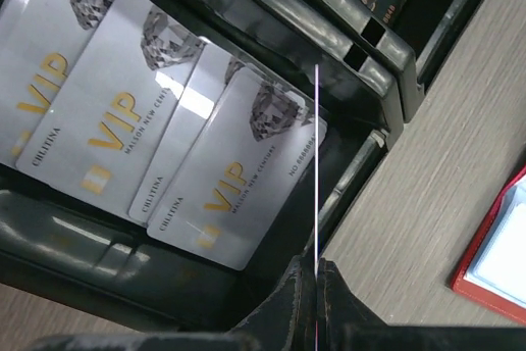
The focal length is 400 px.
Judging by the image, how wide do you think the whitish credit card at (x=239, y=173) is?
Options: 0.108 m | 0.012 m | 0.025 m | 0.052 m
0.052 m
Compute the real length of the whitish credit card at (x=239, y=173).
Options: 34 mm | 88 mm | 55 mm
88 mm
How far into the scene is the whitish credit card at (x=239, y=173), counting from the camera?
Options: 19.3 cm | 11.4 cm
19.3 cm
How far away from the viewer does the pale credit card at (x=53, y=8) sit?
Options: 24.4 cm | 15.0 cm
15.0 cm
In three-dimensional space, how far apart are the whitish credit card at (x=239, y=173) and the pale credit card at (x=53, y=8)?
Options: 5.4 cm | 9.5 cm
9.5 cm
